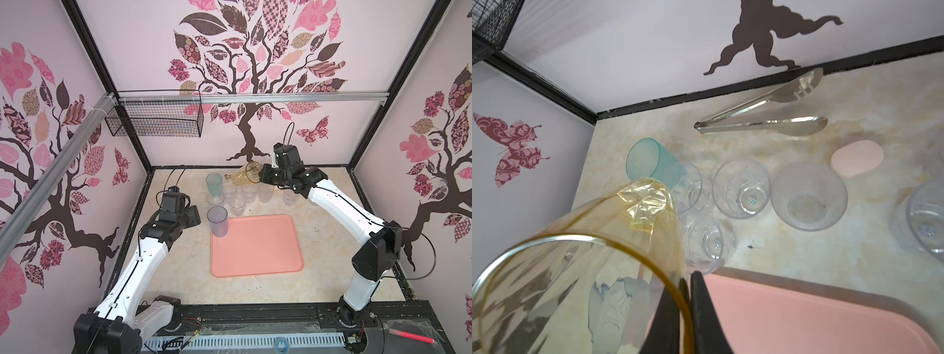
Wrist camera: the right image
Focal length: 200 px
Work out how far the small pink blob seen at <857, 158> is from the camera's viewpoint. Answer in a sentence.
I'd estimate 30cm.
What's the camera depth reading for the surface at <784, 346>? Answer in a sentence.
I'd say 30cm.
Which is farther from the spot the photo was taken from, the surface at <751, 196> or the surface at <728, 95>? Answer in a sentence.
The surface at <728, 95> is more distant.
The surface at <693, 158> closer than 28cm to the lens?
no
